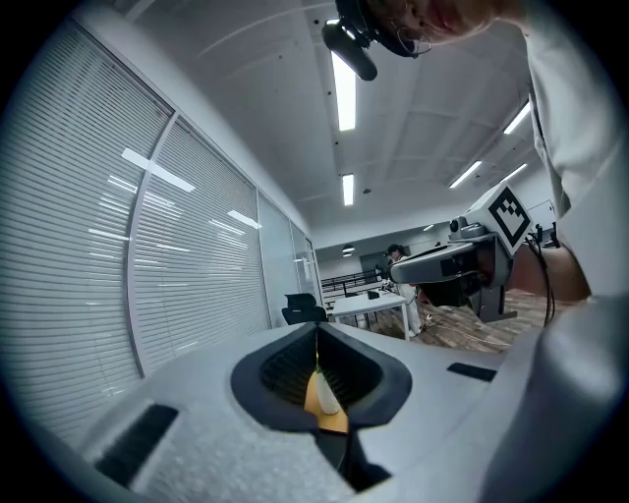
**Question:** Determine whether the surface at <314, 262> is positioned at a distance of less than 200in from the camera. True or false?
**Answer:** true

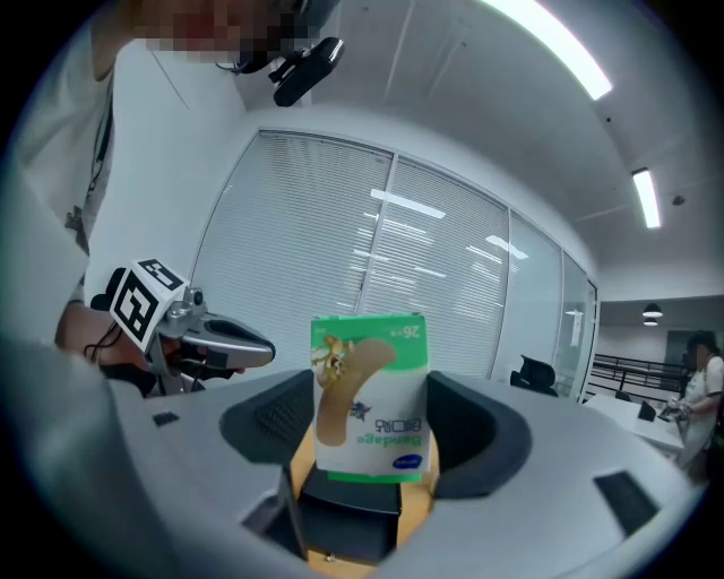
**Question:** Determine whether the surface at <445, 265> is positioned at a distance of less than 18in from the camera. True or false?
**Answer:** false

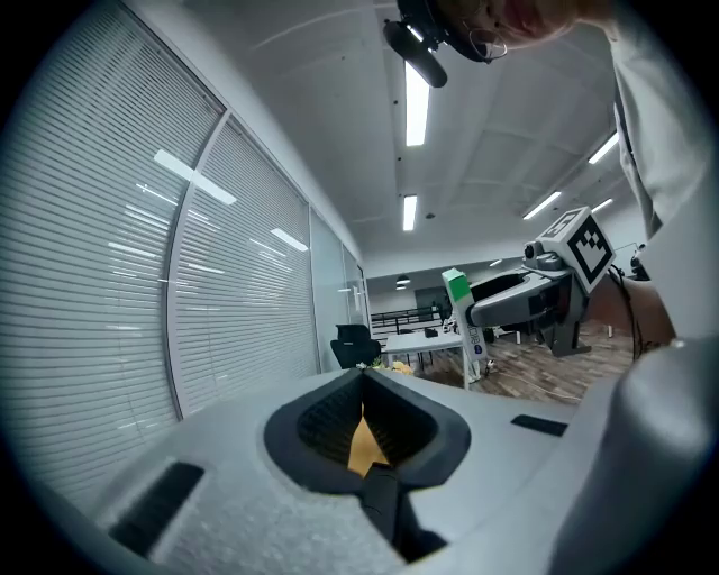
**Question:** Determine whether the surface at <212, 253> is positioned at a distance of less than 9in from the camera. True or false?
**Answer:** false

